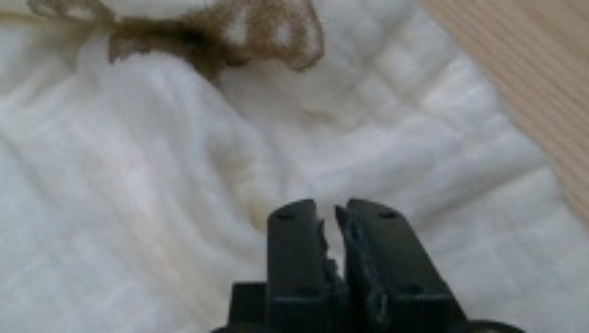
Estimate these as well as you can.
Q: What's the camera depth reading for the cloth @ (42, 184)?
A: about 12.6 centimeters
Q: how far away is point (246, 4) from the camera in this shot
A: about 13.7 centimeters
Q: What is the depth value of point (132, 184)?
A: about 12.4 centimeters
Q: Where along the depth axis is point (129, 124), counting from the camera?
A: about 13.0 centimeters
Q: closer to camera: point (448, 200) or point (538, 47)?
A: point (448, 200)
